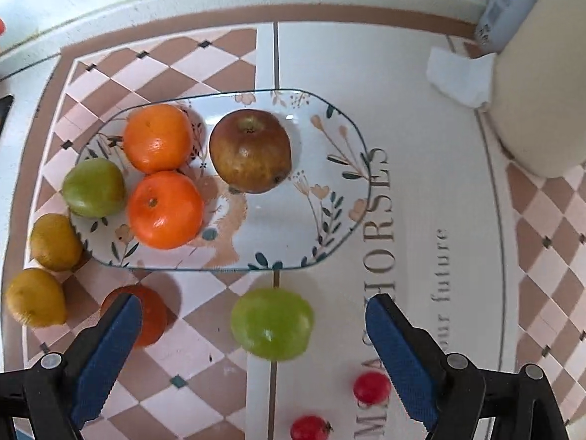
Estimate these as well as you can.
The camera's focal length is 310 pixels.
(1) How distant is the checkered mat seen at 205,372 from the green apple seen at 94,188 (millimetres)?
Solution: 185 mm.
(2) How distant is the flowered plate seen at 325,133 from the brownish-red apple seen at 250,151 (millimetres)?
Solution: 84 mm.
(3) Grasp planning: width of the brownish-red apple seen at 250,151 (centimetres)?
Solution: 5.9 cm.
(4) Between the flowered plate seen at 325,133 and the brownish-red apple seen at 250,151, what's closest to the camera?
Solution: The brownish-red apple.
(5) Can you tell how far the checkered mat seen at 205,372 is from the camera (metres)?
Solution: 0.240 m.
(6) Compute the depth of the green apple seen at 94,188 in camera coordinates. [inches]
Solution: 9.3 in.
